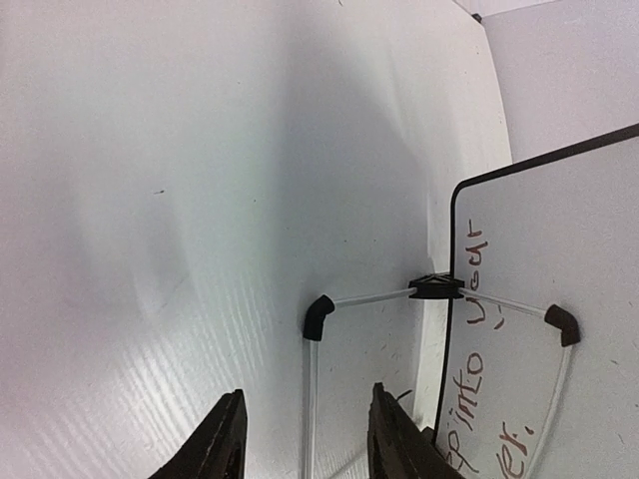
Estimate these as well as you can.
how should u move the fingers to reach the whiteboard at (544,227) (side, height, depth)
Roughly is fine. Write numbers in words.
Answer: right by one hundred thirty-seven millimetres, up by eighteen millimetres, forward by ninety-one millimetres
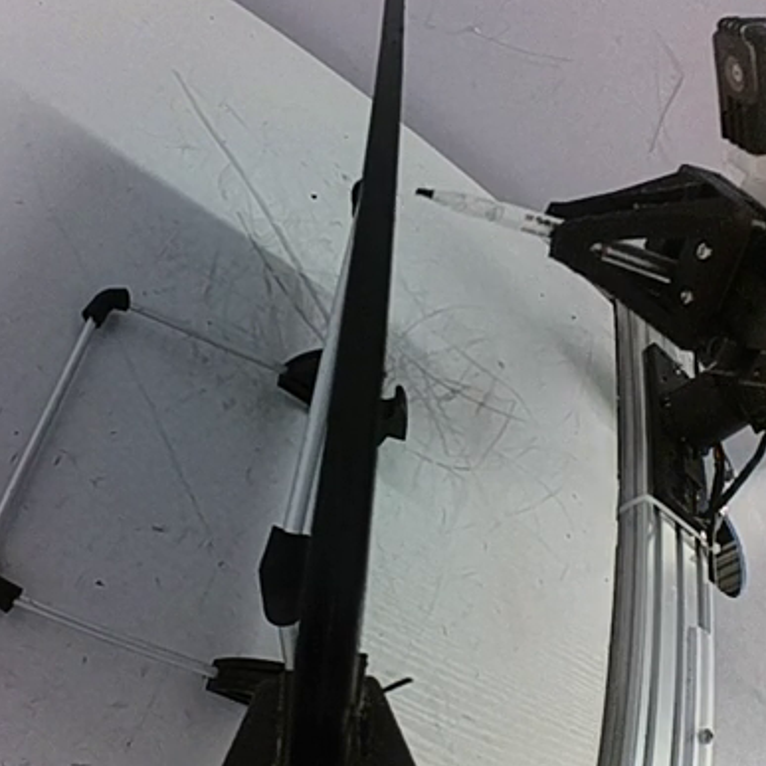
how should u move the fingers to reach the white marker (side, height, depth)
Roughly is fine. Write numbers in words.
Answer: right by seventy-three millimetres, up by twenty-seven millimetres, forward by one hundred ninety-six millimetres
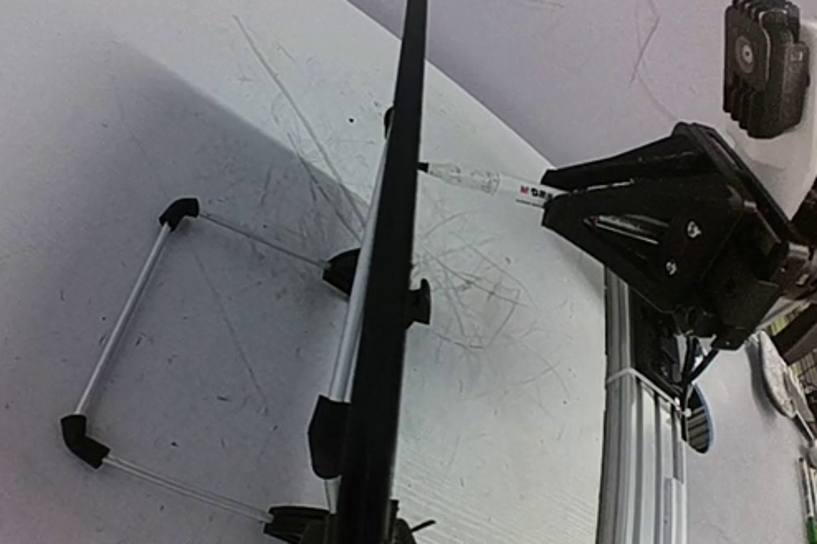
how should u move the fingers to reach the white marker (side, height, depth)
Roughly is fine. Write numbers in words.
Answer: right by sixty-six millimetres, up by thirteen millimetres, forward by one hundred fifty millimetres
